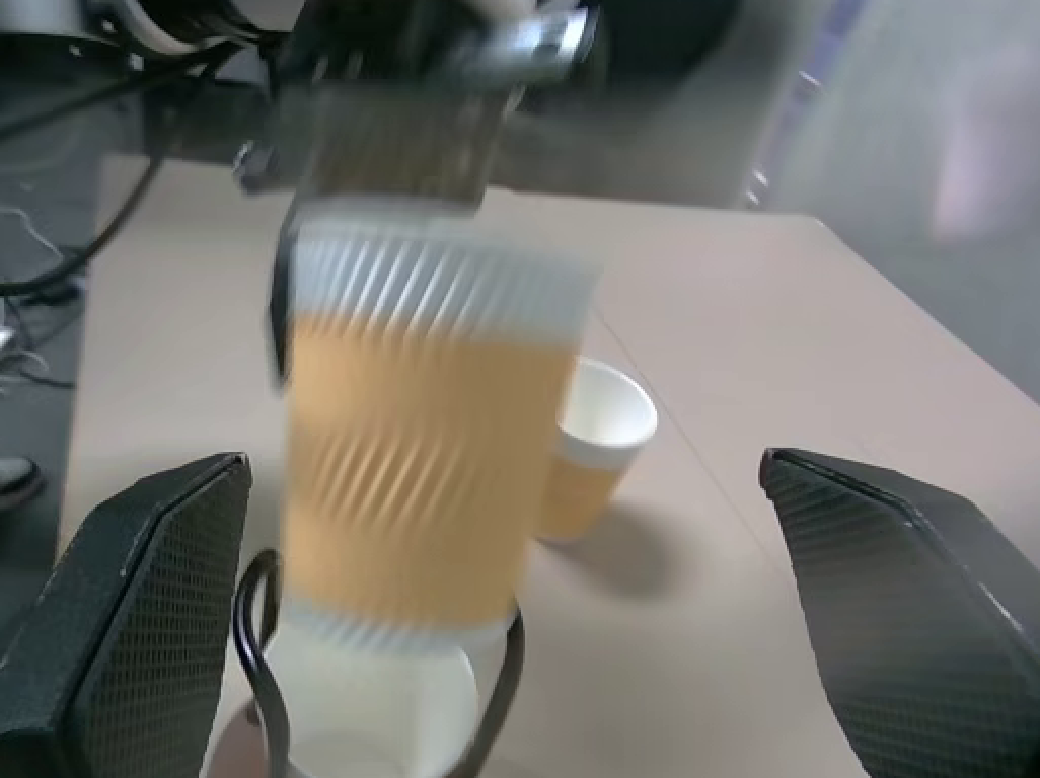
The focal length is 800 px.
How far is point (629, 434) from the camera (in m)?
0.440
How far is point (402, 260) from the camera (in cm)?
14.9
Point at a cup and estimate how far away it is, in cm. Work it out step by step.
Pixel: (611, 414)
Edge pixels: (571, 539), (623, 373)
Size in pixels = sqrt((623 - 571)^2 + (539 - 373)^2) = 174 px
True size ≈ 9.8 cm
Depth = focal length * true size / size in pixels = 800 * 9.8 / 174 = 45.1 cm
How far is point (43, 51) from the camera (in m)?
0.271
